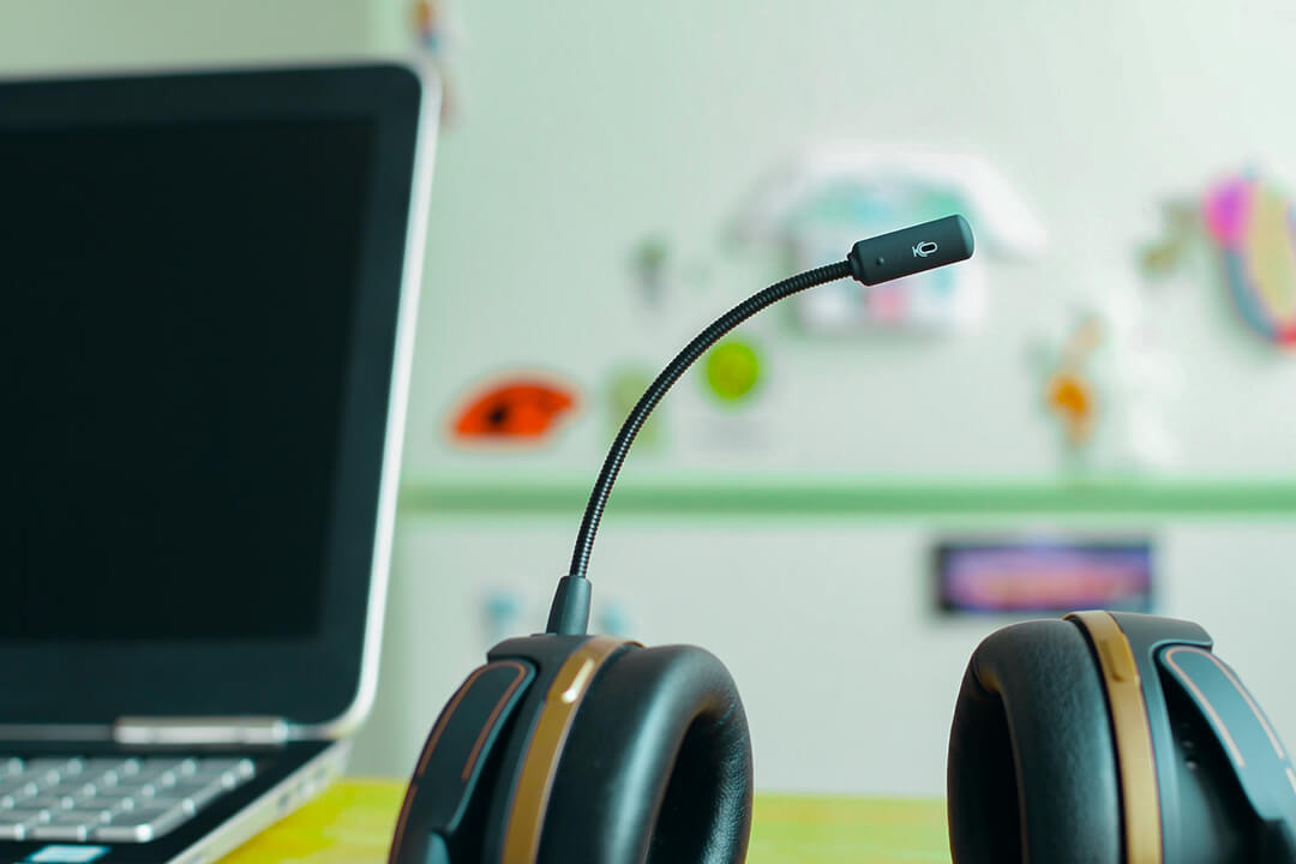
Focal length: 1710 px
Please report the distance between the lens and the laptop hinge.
477 millimeters
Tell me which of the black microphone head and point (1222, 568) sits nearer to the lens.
the black microphone head
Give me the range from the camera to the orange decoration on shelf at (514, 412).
1248 millimeters
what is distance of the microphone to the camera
404 millimeters
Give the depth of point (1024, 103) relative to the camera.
1200 millimeters
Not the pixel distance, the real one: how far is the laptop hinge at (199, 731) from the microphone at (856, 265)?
225 millimeters
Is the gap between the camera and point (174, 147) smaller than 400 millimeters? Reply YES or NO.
NO
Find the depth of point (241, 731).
474 millimeters
